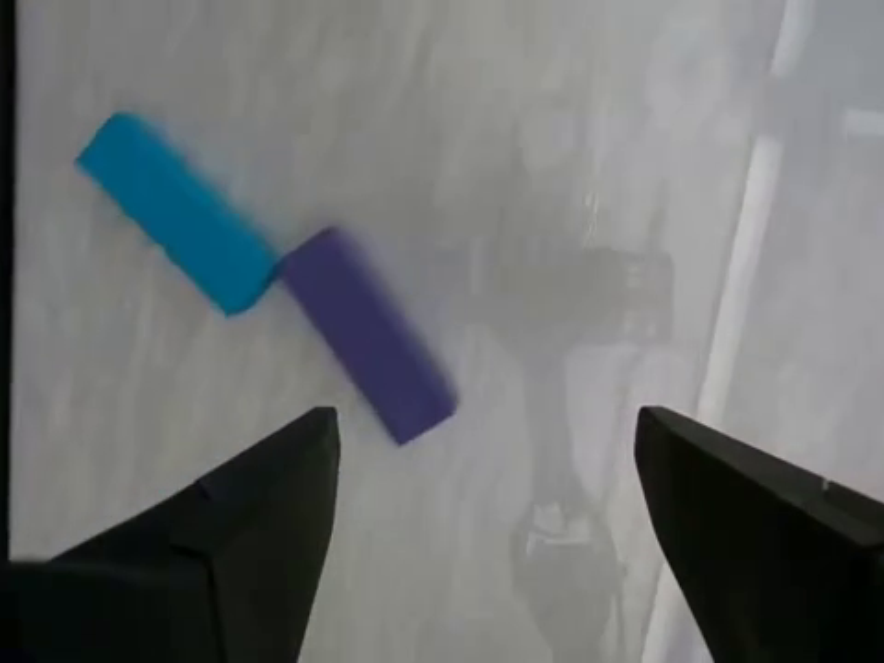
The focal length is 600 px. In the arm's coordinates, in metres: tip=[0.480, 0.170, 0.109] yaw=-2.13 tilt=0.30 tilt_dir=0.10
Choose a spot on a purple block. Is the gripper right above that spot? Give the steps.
Purple block: pixel (367, 336)
Going straight down, the gripper lands at: (518, 349)
Error right in the image ≈ -0.050 m
Error up in the image ≈ 0.006 m
Image right, in the arm's axes = (cos(yaw), sin(yaw)) = (cos(-2.13), sin(-2.13)) = (-0.531, -0.848)
Image up, in the arm's axes = (-sin(yaw), cos(yaw)) = (0.848, -0.531)
Move = error right × image right + error up × image up = -0.050 × (-0.531, -0.848) + 0.006 × (0.848, -0.531) = (0.032, 0.039) m
New position = tip + move = (0.480, 0.170) + (0.032, 0.039) = (0.512, 0.209) m
Length of the move = √(0.032² + 0.039²) = 0.050 m
Lined up (within 0.02 m)? 0.050 ≥ 0.02, so no
